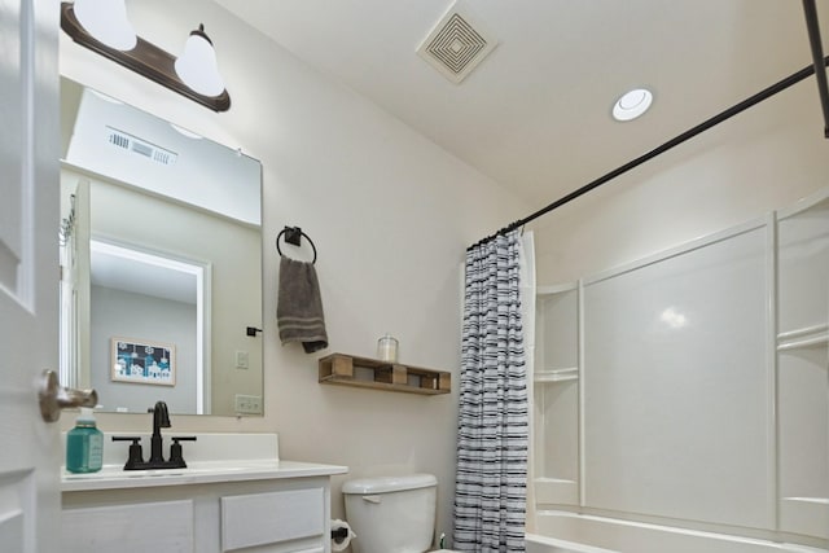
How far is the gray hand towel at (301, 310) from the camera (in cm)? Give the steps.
Opposite edges: (291, 258), (305, 352)
Real size: about 36.5 cm
Size in the image = sqrt((305 - 291)^2 + (352 - 258)^2) = 95 px
Focal length: about 520 px
Depth = focal length * real size / size in the image = 520 * 36.5 / 95 = 199.8 cm
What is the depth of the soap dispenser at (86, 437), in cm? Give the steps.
Opposite edges: (85, 408), (84, 473)
Real size: about 17.0 cm
Size in the image = sqrt((85 - 84)^2 + (473 - 408)^2) = 65 px
Depth = focal length * real size / size in the image = 520 * 17.0 / 65 = 136.0 cm
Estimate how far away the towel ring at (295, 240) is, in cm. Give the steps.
Opposite edges: (275, 246), (316, 246)
Real size: about 16.4 cm
Size in the image = 316 - 275 = 41 px
Depth = focal length * real size / size in the image = 520 * 16.4 / 41 = 208.0 cm
